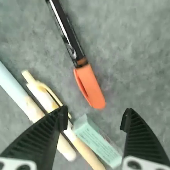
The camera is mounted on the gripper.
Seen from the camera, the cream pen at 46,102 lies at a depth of thirteen centimetres.
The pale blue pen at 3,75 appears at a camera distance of twelve centimetres.
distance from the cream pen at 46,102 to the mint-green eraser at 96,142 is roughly six centimetres
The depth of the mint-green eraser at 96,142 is fourteen centimetres.
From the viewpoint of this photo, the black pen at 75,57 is twelve centimetres away.
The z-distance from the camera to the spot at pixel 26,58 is thirteen centimetres.
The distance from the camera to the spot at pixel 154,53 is thirteen centimetres.
